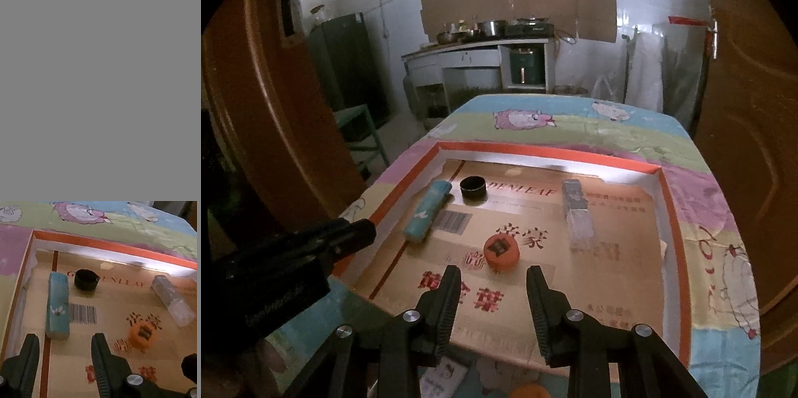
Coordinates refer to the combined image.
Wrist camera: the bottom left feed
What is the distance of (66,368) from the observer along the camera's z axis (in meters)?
0.187

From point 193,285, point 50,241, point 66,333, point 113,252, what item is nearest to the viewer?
point 66,333

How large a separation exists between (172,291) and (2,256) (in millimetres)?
235

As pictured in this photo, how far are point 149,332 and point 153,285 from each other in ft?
0.315

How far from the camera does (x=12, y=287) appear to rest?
231 millimetres

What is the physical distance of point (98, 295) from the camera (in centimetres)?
25.9

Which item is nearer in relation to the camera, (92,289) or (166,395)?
(166,395)

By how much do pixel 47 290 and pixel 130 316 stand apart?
10.2cm

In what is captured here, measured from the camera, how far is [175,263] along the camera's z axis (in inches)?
13.13

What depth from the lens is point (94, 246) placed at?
29.8 centimetres

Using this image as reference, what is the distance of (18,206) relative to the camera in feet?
1.251

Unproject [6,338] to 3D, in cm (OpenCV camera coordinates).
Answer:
(-7.6, 3.4, 16.3)

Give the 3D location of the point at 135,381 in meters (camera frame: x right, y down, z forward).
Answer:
(0.016, 0.033, 0.081)

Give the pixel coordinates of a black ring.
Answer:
[85,280]

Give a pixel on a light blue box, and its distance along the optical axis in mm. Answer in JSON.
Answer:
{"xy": [58, 307], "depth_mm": 214}

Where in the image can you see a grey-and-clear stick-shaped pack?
(172, 299)

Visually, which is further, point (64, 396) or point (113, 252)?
point (113, 252)

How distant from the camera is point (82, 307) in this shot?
0.241 metres

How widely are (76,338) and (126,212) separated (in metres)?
0.394

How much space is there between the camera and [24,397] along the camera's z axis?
2.90 inches
